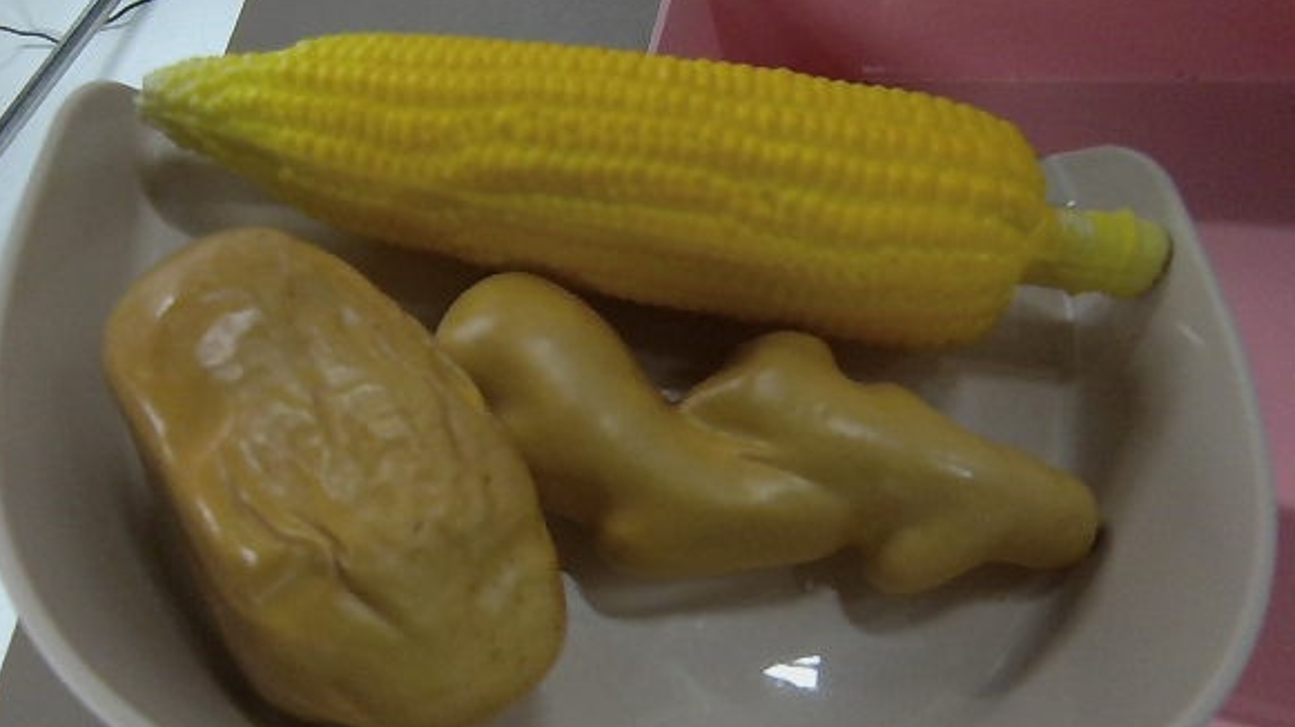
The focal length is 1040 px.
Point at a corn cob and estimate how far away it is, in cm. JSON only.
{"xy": [872, 212], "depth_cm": 18.0}
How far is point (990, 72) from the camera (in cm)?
41.9
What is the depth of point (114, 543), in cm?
16.4
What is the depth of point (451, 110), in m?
0.183
